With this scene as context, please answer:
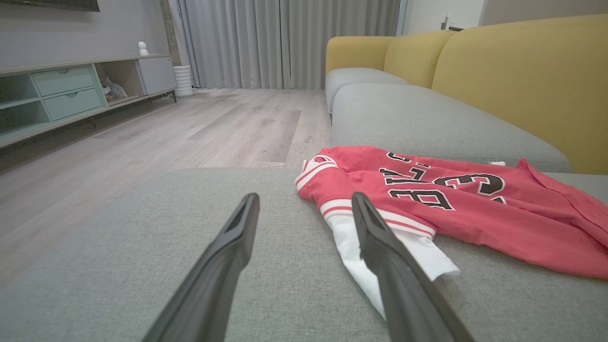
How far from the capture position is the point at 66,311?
17.9 centimetres

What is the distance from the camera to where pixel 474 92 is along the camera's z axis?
102.1 cm

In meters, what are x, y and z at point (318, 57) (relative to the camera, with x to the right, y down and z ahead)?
(0.187, -1.746, 3.247)

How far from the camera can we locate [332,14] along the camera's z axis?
9.818 ft

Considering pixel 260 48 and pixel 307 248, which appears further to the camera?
pixel 260 48

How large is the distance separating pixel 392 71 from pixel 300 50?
156.7cm

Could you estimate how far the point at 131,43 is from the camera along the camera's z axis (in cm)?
227.3

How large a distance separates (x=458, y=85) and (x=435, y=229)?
4.104ft

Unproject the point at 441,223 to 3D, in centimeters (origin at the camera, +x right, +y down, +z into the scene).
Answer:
(13.0, 4.0, 22.1)

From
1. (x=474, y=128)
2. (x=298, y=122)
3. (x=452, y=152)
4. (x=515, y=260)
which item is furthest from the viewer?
(x=298, y=122)

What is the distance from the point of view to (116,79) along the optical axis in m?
2.04

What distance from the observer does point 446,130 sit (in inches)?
23.98

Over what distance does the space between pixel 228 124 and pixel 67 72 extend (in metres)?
1.05

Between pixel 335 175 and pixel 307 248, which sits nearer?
pixel 307 248

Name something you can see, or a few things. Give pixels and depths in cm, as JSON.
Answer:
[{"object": "curtains", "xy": [285, 42], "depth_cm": 317.0}]

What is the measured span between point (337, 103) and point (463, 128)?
0.70 metres

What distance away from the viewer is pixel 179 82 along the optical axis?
271.3cm

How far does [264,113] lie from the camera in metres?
2.17
